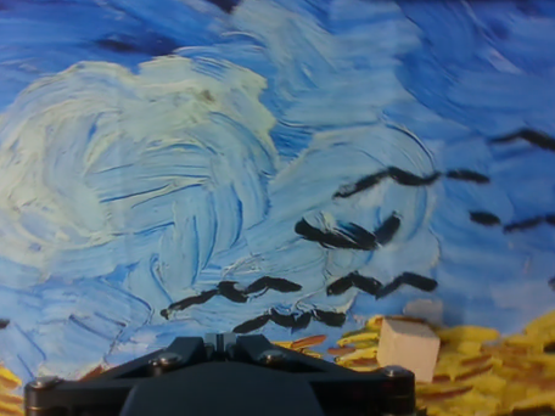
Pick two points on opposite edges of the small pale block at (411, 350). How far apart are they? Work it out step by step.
Real size ≈ 3.8 cm
Opposite edges: (379, 344), (437, 356)
Size in pixels = √((437 - 379)² + (356 - 344)²) = 59 px
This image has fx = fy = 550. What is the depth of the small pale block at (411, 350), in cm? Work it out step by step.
Depth = focal length × real size / size in pixels = 550 × 3.8 / 59 = 35.4 cm
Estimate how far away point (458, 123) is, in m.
0.370
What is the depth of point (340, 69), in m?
0.371
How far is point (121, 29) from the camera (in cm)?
37.9
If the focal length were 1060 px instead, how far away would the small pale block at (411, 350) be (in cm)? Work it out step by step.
Depth = focal length × real size / size in pixels = 1060 × 3.8 / 59 = 68.3 cm
